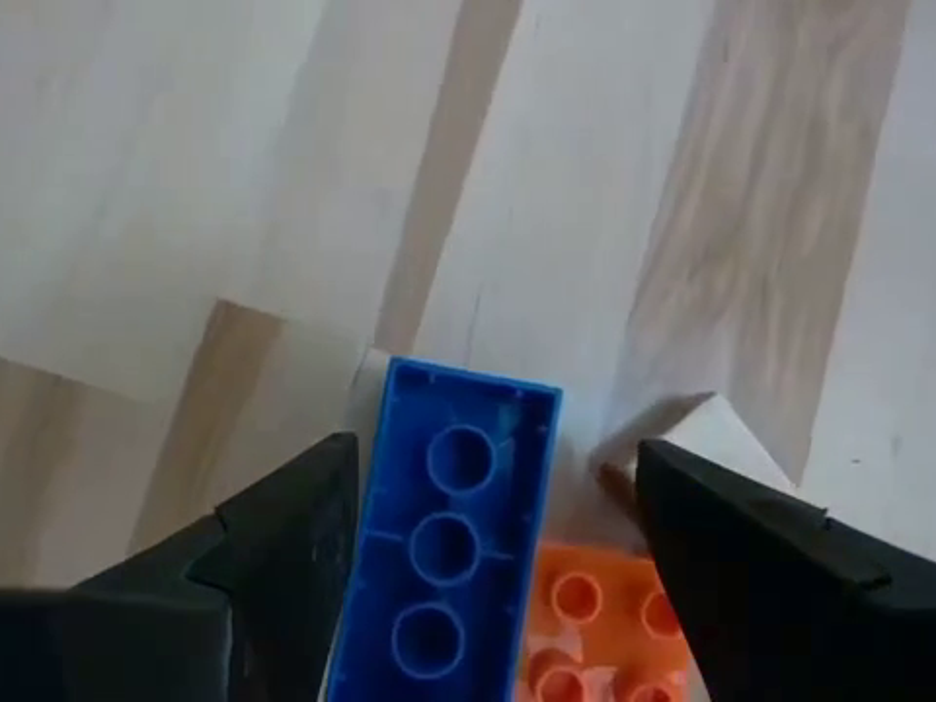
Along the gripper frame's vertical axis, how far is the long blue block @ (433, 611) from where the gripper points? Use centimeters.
2.2 cm down
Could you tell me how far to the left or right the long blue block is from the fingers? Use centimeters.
1.2 cm left
